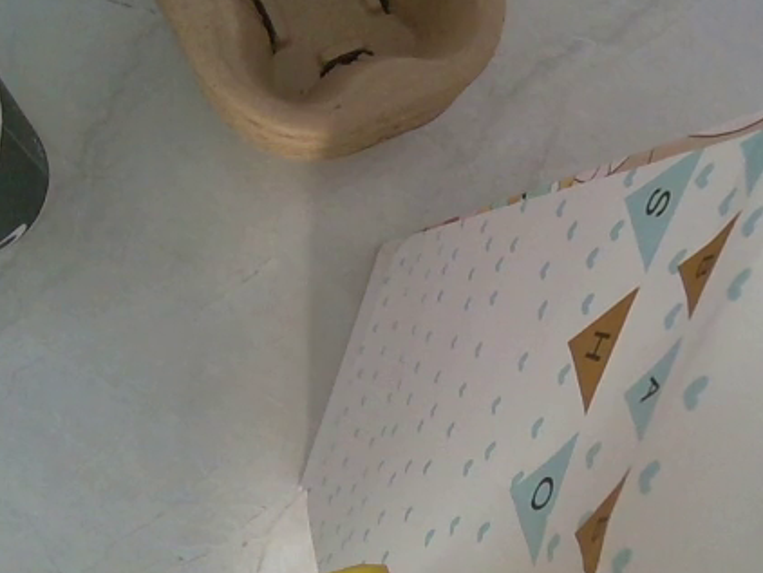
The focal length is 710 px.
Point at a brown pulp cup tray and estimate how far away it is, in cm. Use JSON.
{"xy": [333, 20], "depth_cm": 26.2}
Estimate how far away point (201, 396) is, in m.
0.287
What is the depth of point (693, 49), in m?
0.356
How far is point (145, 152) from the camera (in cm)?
27.8
